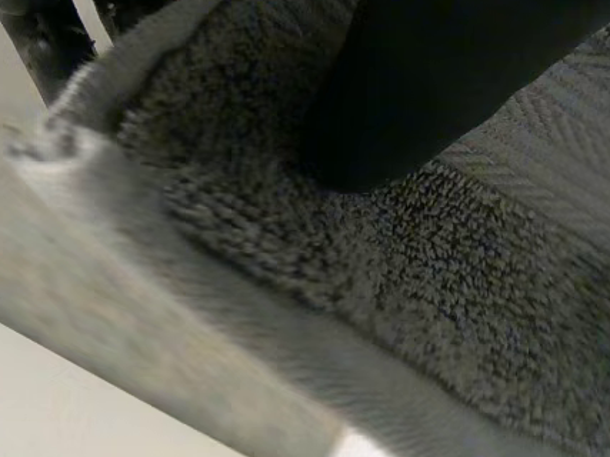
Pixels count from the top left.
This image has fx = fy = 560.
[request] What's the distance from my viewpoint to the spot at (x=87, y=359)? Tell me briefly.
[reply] 73.0 centimetres.
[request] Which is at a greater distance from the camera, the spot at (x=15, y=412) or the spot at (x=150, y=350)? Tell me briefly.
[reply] Probably the spot at (x=150, y=350).
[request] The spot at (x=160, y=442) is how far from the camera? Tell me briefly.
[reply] Estimated at 68.3 centimetres.
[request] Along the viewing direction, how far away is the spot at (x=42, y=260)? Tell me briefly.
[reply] Roughly 70.6 centimetres.
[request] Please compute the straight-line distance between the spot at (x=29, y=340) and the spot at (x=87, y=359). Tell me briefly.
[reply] They're about 7.7 centimetres apart.
